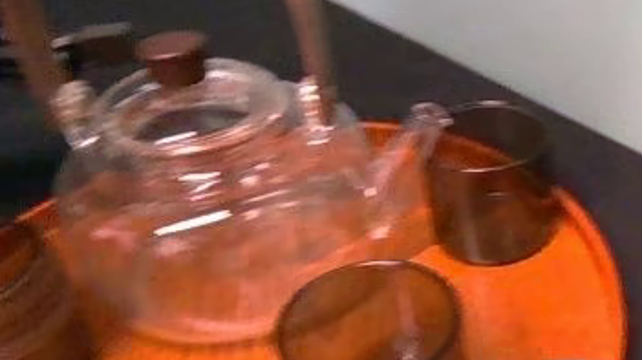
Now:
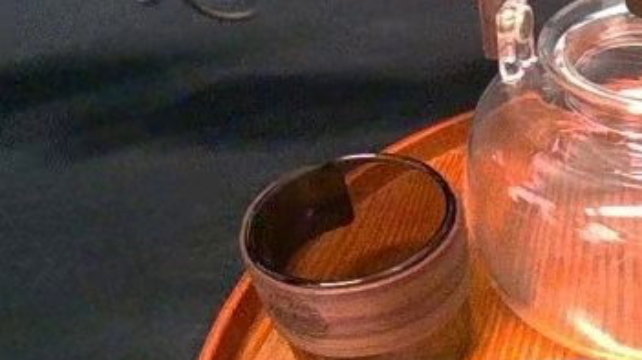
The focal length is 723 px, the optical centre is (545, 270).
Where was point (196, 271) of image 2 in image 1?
out of view
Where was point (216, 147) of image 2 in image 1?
out of view
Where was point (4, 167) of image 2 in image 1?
out of view
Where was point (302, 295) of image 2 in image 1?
out of view
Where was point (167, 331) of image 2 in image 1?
out of view
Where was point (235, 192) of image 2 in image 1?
out of view
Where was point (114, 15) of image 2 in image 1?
out of view
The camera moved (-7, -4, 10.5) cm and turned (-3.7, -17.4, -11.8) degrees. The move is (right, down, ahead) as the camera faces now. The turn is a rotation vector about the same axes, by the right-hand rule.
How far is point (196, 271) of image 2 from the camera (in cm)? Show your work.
Match in image 1: out of view, so can't triangulate
Estimated depth ≈ 30.6 cm
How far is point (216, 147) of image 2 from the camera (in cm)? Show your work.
Match in image 1: out of view, so can't triangulate
Estimated depth ≈ 37.8 cm
